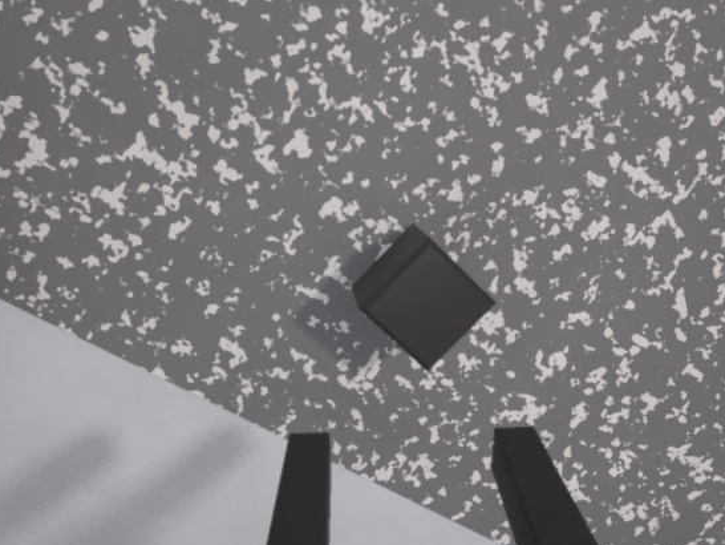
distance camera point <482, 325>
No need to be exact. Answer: 0.18 metres
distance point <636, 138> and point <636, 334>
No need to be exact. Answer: 0.06 metres
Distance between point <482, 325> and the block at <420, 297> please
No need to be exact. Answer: 0.04 metres
